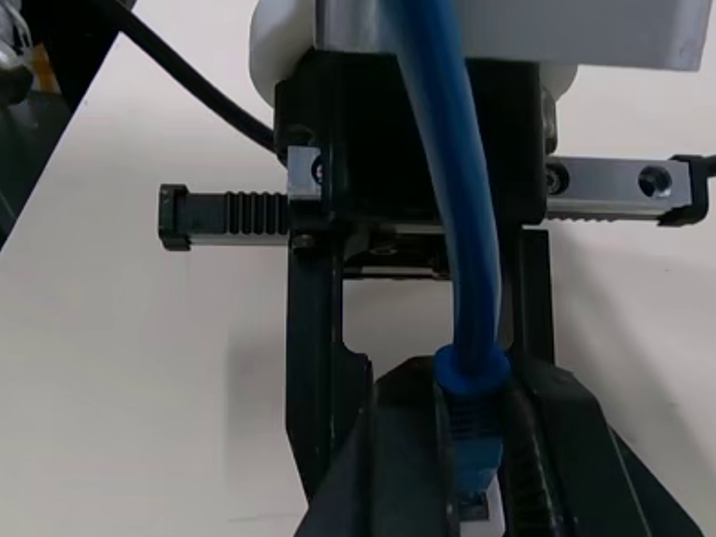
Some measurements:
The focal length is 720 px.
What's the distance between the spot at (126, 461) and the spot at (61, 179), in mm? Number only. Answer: 128
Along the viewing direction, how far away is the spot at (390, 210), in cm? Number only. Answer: 11.3
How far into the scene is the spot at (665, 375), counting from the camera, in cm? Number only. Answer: 18.7
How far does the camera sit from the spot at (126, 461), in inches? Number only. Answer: 6.6
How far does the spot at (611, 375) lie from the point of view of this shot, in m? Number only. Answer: 0.187
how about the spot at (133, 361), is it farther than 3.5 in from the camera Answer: yes
